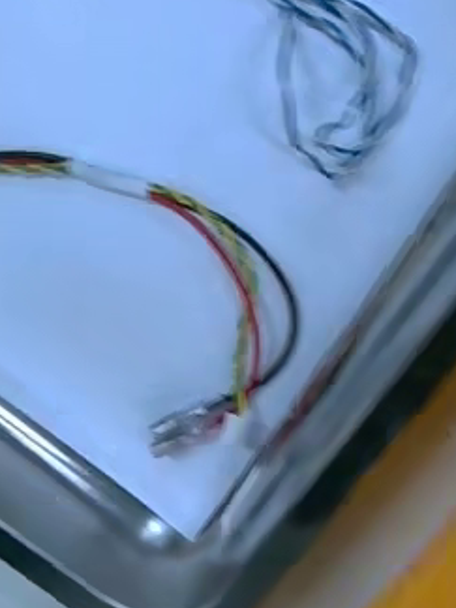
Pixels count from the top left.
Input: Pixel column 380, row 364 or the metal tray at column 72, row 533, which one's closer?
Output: It looks like pixel column 380, row 364 is nearer.
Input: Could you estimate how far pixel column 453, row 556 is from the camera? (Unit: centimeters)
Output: Pixel column 453, row 556 sits about 13.5 cm away.
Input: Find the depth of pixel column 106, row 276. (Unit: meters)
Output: Somewhere near 0.215 m.
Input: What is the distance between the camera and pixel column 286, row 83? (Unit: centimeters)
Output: Pixel column 286, row 83 sits about 19.0 cm away.
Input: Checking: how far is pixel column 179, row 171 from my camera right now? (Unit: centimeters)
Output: Estimated at 20.2 cm.
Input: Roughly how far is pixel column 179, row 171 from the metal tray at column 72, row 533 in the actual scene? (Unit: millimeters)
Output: roughly 107 mm
